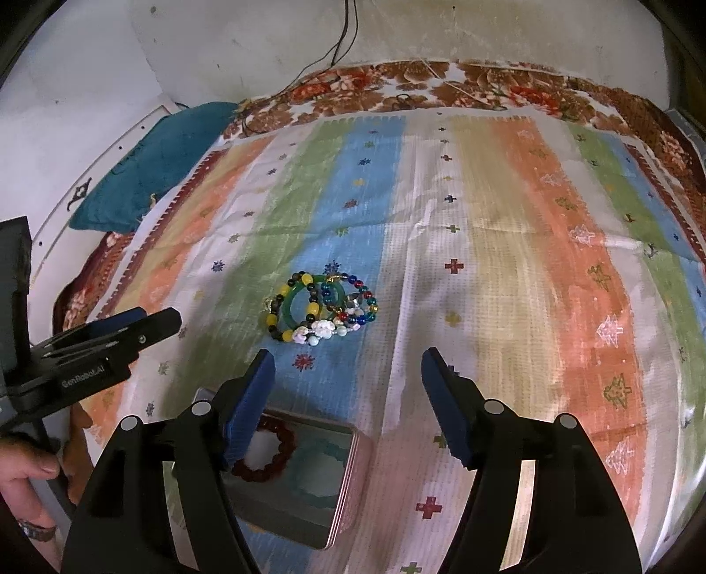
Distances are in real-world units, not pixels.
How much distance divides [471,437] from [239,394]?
0.073 meters

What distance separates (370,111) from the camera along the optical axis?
587mm

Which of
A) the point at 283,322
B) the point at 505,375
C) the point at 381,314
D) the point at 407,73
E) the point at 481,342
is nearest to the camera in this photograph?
the point at 505,375

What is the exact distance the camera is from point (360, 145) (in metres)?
0.480

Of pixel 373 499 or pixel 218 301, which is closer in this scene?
pixel 373 499

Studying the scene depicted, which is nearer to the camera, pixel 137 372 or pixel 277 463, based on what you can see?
pixel 277 463

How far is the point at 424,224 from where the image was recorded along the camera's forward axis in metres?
0.321

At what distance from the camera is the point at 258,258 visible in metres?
0.369

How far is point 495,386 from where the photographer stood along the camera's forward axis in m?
0.200

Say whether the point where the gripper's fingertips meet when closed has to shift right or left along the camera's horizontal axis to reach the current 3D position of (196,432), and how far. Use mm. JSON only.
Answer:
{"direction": "left", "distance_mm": 45}

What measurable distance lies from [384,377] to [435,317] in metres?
0.075

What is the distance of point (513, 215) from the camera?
0.296 metres

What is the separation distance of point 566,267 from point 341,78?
865mm

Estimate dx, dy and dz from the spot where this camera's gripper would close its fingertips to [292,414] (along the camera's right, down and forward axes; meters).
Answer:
(-0.043, 0.051, 0.041)

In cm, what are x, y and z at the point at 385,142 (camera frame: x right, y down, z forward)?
(6.3, -27.8, 46.3)

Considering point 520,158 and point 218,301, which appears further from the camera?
point 520,158

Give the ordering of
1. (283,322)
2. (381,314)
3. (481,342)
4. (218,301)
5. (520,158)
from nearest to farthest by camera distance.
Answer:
(481,342) → (381,314) → (283,322) → (218,301) → (520,158)

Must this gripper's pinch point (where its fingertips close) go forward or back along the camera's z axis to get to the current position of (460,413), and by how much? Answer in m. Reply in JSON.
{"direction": "back", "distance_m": 0.058}

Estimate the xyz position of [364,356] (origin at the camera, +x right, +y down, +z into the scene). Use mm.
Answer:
(11, 64, 250)

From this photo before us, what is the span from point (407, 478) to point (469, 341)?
0.133 meters

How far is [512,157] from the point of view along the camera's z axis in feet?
1.219

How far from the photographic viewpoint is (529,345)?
212 mm

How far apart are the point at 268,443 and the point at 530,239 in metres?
0.359

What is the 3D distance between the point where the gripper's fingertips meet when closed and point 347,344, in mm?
134

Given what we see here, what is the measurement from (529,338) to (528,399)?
0.195 feet

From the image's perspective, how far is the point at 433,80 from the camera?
58.6 cm

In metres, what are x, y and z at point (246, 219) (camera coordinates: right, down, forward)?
(-0.182, -0.118, 0.431)
